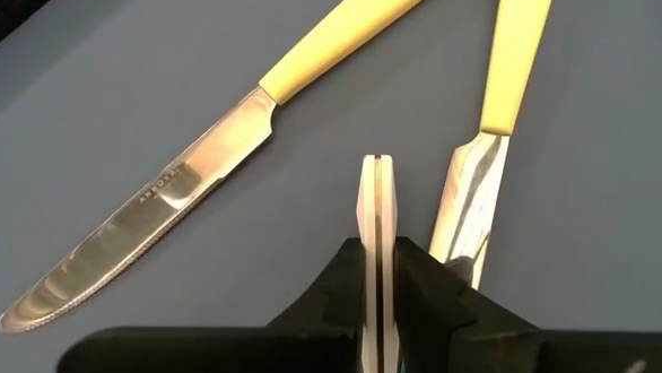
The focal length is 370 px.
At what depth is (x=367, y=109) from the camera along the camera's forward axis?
0.419 feet

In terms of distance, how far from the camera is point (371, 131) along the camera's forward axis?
0.411ft

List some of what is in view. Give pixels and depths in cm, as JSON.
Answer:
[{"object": "thin white-edged utensil", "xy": [376, 208], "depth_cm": 11.0}]

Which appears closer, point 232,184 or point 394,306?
point 394,306

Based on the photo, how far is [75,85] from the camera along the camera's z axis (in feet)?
0.450

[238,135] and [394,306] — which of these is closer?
[394,306]

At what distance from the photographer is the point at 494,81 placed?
0.404 ft

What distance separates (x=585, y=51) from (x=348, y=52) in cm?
8.7

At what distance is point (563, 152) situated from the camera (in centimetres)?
12.0

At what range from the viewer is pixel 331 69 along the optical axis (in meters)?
0.133

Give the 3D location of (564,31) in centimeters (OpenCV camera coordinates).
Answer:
(8.7, -5.8, 13.2)

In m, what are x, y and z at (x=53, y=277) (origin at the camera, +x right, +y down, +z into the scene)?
(-0.088, 0.029, 0.117)

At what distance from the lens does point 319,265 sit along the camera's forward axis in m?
0.114

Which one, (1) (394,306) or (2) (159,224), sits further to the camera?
(2) (159,224)

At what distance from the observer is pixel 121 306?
0.114 metres

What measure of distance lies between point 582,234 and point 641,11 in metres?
0.091

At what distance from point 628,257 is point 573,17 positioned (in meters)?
0.089

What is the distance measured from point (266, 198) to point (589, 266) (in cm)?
10.3
